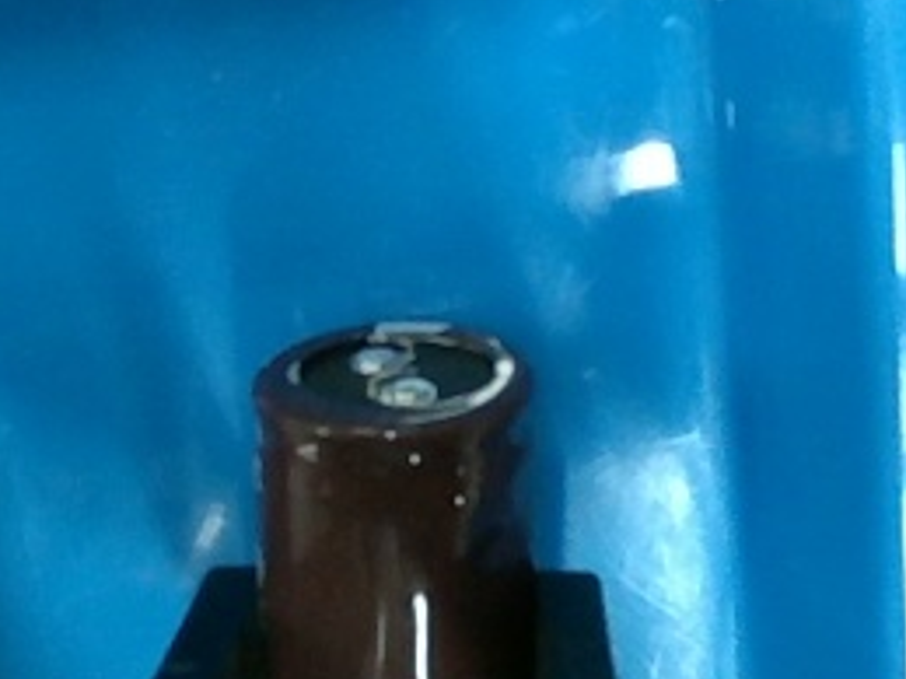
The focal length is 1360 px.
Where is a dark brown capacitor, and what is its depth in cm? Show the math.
Position in the image: (397, 642)
Endpoints: (268, 632), (534, 627)
Span in pixels = sqrt((534 - 268)**2 + (632 - 627)**2) = 266 px
Actual span ~ 2.8 cm
Distance = focal length * actual span / span in pixels = 1360 * 2.8 / 266 = 14.3 cm
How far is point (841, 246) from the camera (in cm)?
13.3
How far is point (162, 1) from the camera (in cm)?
14.9
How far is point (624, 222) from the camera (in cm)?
15.6
